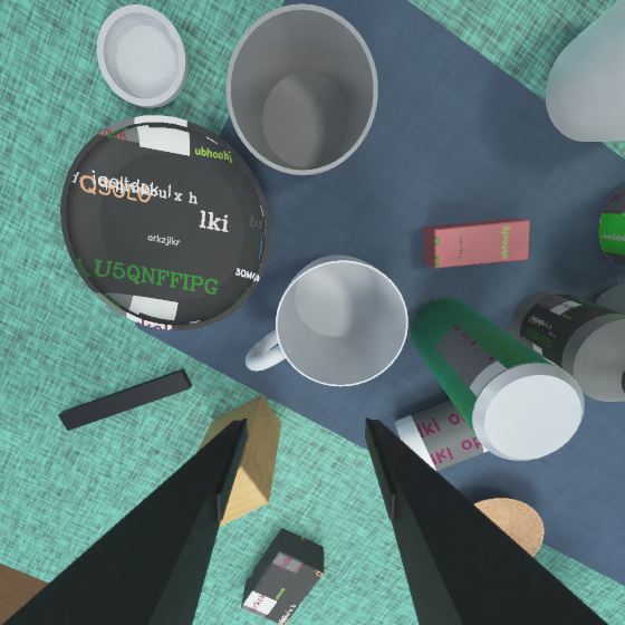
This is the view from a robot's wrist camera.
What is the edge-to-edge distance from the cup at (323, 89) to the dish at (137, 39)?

~4.7 cm

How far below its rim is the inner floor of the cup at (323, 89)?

~6.8 cm

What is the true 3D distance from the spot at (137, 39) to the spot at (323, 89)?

~12.6 cm

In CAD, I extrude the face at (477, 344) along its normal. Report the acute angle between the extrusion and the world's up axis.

~90 degrees

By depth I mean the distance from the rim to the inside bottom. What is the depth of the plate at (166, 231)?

~1.1 cm

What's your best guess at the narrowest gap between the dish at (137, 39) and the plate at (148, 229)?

~0.5 cm

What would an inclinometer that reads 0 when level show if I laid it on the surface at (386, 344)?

~86 degrees

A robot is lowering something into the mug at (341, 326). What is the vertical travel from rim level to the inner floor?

~7.2 cm

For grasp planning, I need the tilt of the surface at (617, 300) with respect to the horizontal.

~90 degrees

